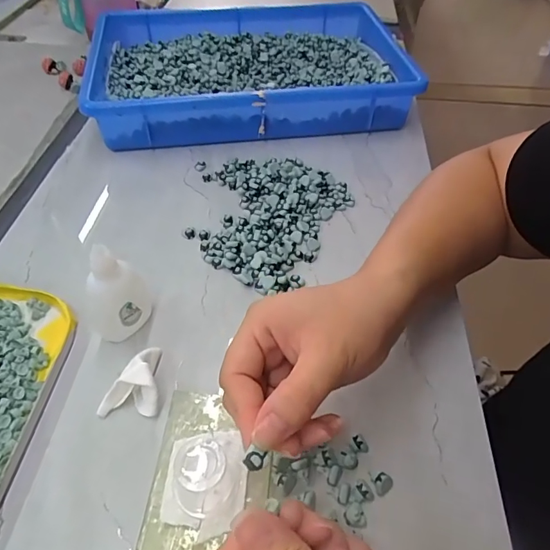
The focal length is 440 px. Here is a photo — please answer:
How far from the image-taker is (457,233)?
11.93 inches

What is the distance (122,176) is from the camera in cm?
45.5

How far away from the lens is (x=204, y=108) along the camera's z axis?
454 mm

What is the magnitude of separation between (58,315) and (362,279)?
0.24 meters

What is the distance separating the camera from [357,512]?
0.26m

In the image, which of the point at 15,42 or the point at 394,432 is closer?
the point at 394,432

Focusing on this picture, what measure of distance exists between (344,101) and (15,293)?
36.6 centimetres

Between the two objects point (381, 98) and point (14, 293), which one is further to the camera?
point (381, 98)

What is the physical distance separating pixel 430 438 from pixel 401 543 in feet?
0.22

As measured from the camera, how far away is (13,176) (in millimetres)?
452

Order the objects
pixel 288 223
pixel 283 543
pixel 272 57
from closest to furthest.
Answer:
pixel 283 543 < pixel 288 223 < pixel 272 57

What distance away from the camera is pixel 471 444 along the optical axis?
286 millimetres

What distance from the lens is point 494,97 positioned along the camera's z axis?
2.25 meters

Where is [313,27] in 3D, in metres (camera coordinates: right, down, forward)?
(0.056, -0.355, 0.626)

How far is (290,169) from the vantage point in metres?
0.44

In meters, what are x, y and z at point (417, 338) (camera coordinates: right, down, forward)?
(0.108, 0.048, 0.337)

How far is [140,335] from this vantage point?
33.6cm

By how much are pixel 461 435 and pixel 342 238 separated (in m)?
0.19

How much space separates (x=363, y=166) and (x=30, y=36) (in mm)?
588

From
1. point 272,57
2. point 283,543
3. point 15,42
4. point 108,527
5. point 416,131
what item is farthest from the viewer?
point 15,42

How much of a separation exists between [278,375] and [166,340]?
121mm

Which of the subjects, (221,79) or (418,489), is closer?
(418,489)

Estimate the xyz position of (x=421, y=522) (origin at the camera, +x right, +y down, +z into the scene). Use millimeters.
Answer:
(84, 143, 259)
